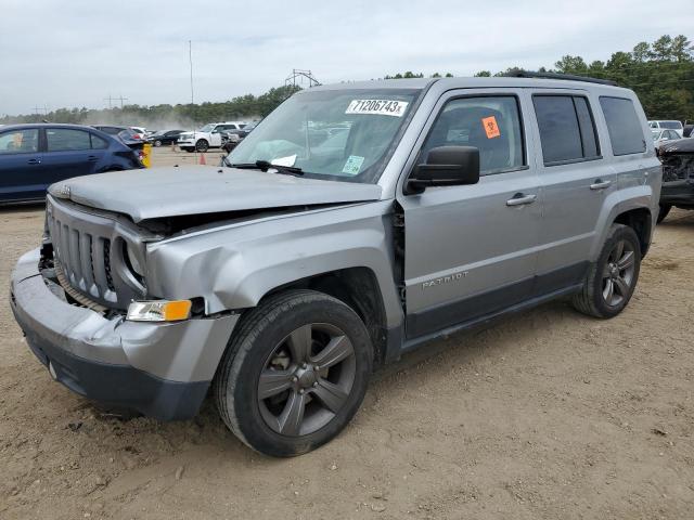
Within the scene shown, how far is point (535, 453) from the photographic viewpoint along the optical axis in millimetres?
3035

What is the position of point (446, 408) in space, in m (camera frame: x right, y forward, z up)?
(0.57, 3.47, -0.86)

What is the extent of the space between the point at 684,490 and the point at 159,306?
2468 millimetres

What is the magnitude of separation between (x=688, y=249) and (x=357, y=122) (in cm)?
602

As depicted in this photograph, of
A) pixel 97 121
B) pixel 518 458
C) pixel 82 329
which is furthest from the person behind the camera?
pixel 97 121

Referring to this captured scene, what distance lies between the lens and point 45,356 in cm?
282

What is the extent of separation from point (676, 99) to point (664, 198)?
57.0m

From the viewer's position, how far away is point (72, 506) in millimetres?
2600

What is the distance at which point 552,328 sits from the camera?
475 cm

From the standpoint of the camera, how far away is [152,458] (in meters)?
2.96

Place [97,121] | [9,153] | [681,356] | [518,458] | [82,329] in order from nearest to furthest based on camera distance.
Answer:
[82,329] < [518,458] < [681,356] < [9,153] < [97,121]

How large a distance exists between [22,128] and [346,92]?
850 centimetres

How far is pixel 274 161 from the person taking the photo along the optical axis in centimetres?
369

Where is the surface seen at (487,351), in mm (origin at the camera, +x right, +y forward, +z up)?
(995, 4289, -649)

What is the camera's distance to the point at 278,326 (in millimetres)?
2682

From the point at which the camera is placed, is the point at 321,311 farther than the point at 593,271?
No

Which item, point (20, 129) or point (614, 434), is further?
point (20, 129)

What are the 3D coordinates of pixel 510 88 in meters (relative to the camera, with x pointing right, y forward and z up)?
(1.05, 3.88, 1.10)

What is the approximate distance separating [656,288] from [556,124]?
8.48 ft

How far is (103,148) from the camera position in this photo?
1089 cm

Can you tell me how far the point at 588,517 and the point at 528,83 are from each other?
8.92 ft

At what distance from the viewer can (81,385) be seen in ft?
8.45

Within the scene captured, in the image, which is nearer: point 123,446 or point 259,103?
point 123,446
